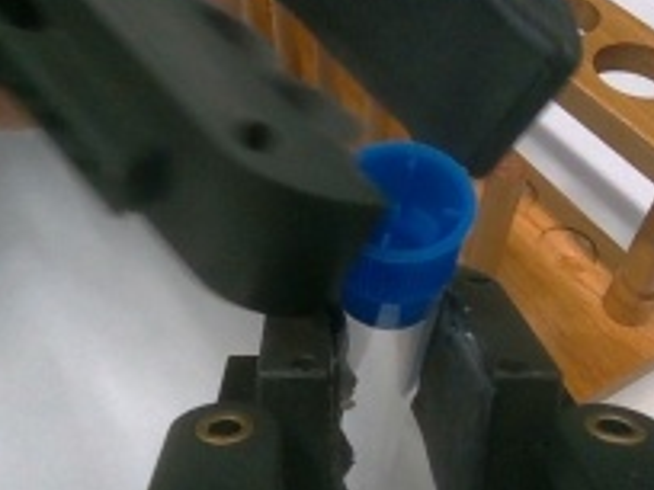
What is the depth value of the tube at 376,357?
The tube at 376,357 is at a depth of 9 centimeters.

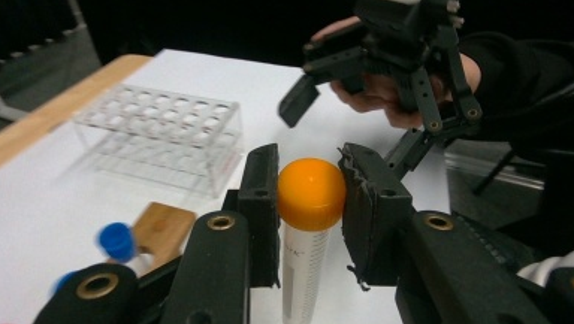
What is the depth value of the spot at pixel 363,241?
The spot at pixel 363,241 is at a depth of 8 centimeters.

